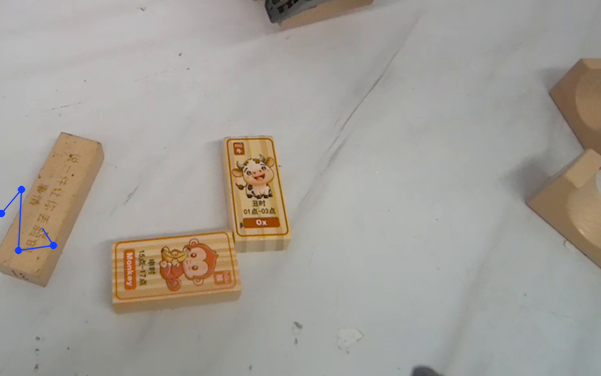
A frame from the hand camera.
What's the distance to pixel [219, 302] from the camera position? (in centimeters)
21.8

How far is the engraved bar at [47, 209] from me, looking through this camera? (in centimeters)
20.1

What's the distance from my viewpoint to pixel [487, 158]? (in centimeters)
30.4

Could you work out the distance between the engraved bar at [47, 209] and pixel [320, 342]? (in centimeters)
14.6

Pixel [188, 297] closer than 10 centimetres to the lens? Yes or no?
no

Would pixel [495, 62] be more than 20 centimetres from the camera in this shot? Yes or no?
yes

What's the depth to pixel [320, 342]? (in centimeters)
22.2

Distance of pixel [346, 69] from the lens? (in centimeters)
31.6

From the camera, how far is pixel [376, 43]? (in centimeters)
33.5

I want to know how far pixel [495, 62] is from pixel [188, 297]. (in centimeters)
27.1

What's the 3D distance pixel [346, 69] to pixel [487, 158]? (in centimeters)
9.9

